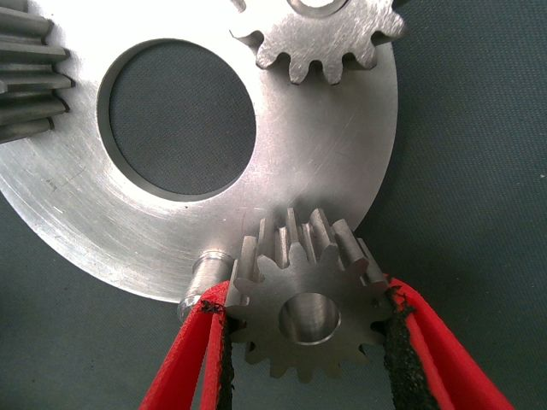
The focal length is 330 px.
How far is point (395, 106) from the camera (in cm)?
10.1
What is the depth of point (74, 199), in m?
0.115
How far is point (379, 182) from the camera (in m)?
0.112
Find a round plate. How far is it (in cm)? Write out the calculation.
Location: (133, 234)
Endpoints: (55, 120), (378, 189)
Size in the image = √((378 - 55)² + (189 - 120)²) = 330 px
Actual size ≈ 10.9 cm
Depth = focal length × actual size / size in the image = 330 × 10.9 / 330 = 10.9 cm
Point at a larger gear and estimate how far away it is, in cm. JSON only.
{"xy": [284, 273], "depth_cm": 7.5}
